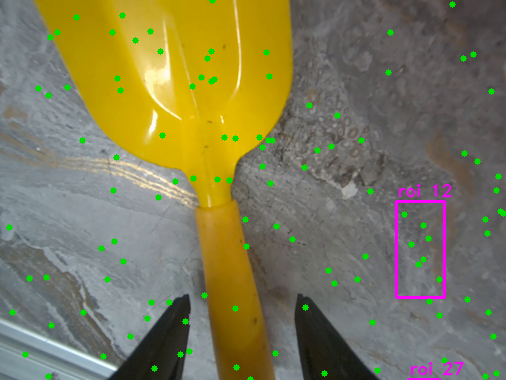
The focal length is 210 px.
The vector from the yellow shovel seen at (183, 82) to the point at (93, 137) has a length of 48 millimeters.
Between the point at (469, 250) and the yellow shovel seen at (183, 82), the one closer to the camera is the yellow shovel seen at (183, 82).
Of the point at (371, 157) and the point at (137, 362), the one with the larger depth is the point at (371, 157).
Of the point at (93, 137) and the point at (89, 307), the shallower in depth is the point at (93, 137).
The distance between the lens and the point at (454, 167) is 91 millimeters.
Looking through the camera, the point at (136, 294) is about 108 millimeters away.
